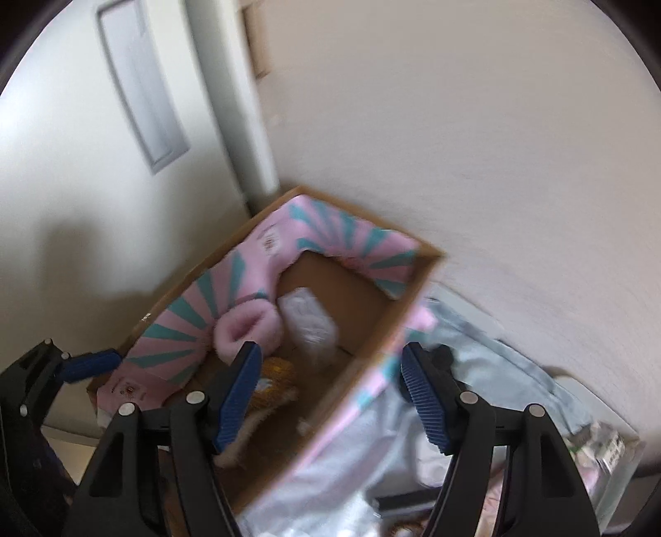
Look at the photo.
Q1. What depth would a depth sensor at the camera report for the surface at (356, 473)? Measure in centimeters.
A1. 22

Q2. camera distance: the surface at (355, 287) less than the surface at (367, 162)? Answer yes or no.
A2. No

Q3. Distance to the surface at (291, 221) exceeds distance to the surface at (188, 79) by how much? Measure in centimeters.
A3. 14

